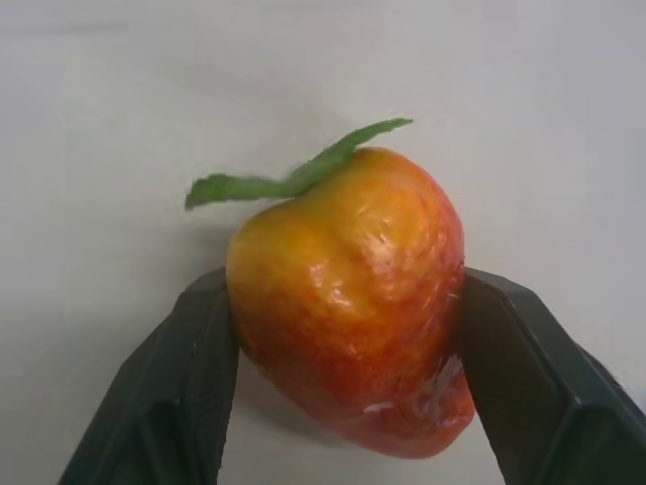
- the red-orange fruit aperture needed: 46 mm
